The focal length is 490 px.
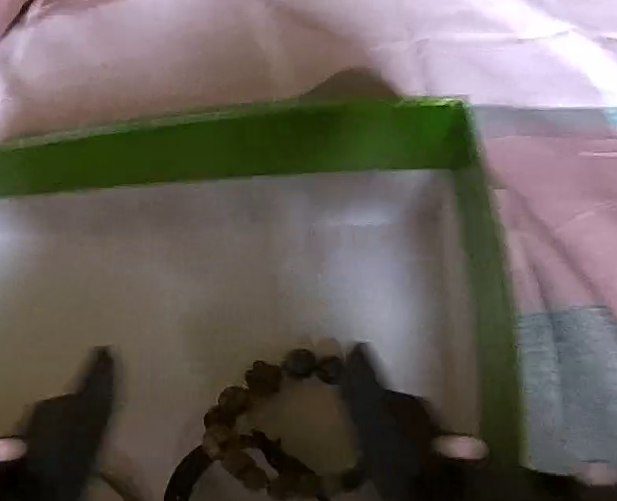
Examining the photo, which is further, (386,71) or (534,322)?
(386,71)

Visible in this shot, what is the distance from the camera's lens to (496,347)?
119 millimetres

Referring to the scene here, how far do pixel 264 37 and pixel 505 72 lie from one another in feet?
0.451

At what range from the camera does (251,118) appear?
0.492 ft

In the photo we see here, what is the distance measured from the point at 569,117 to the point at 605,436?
0.515ft

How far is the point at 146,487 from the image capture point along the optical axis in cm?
16.3

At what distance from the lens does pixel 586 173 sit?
20.6 centimetres

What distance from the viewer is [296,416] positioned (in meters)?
0.171

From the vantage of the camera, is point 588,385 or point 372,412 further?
point 588,385

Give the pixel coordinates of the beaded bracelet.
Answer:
[248, 428]

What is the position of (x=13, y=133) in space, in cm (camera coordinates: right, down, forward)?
(-19.0, -7.7, 26.9)

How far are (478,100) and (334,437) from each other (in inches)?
6.89

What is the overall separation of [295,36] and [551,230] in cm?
16.9

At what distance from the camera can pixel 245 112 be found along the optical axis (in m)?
0.150

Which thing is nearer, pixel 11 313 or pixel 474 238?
pixel 474 238

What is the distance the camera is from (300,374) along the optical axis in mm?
176

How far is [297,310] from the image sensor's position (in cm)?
19.2

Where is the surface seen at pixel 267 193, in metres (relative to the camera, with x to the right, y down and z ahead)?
(-0.015, -0.022, 0.186)
